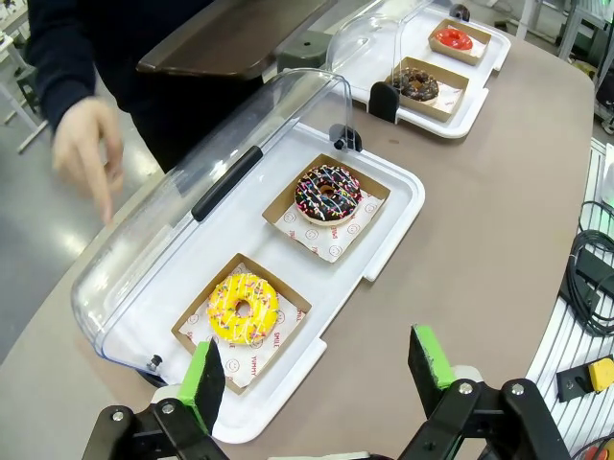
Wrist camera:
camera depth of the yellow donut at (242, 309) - 45.4 centimeters
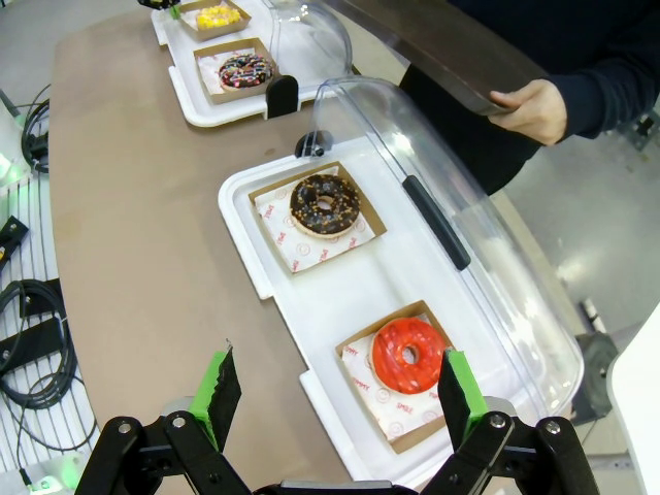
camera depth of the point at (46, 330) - 49.7 centimeters
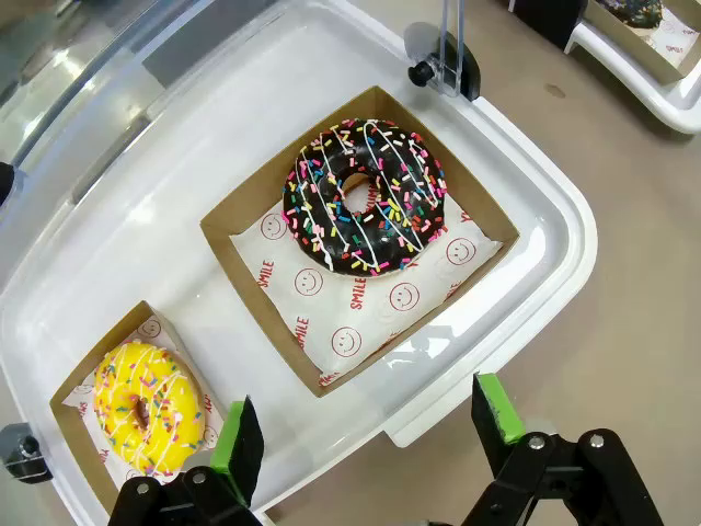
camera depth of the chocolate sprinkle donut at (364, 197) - 22.6 centimeters
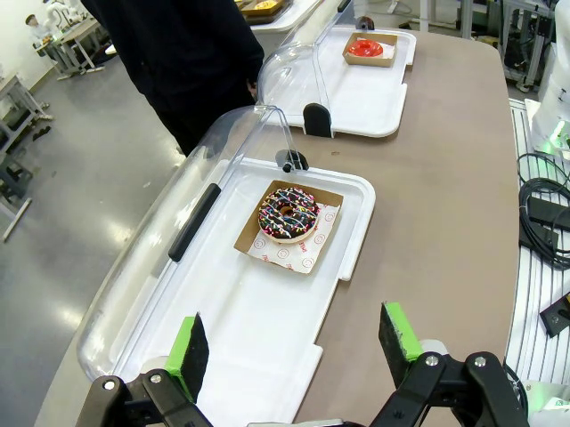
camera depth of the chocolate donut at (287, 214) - 49.6 centimeters
